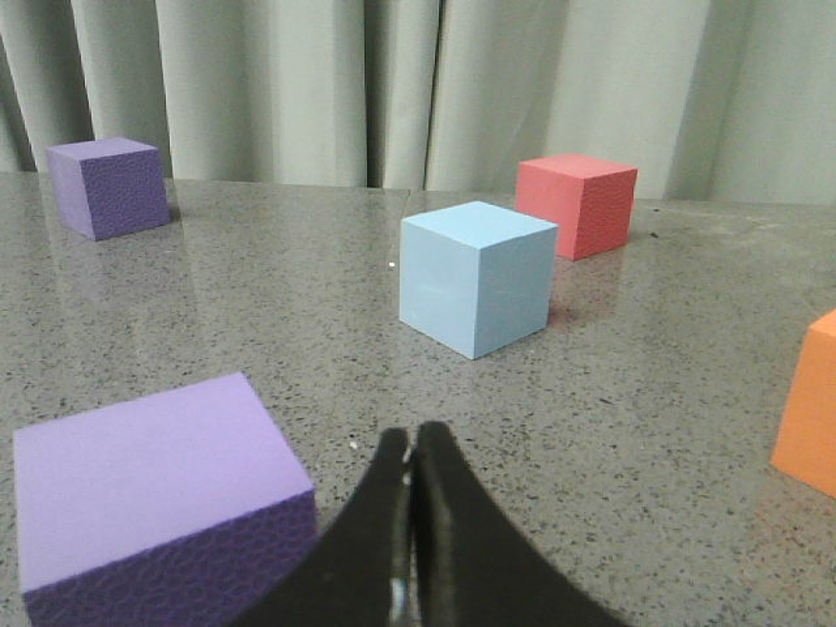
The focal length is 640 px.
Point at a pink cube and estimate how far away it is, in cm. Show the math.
Location: (581, 192)
Opposite edges: (517, 198), (630, 214)
Size in the image = sqrt((630 - 517)**2 + (214 - 198)**2) = 114 px
Real size ~ 8.3 cm
Distance = focal length * real size / size in the image = 640 * 8.3 / 114 = 46.6 cm
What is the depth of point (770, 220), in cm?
55.9
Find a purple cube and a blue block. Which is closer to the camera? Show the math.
Purple cube: pixel (109, 188), depth ~ 47.2 cm
Blue block: pixel (477, 260), depth ~ 30.9 cm
Depths: 30.9 < 47.2
Closer to the camera: blue block
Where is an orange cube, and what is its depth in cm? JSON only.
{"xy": [805, 447], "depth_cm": 24.6}
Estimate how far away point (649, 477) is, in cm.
25.0
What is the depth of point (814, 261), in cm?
47.0
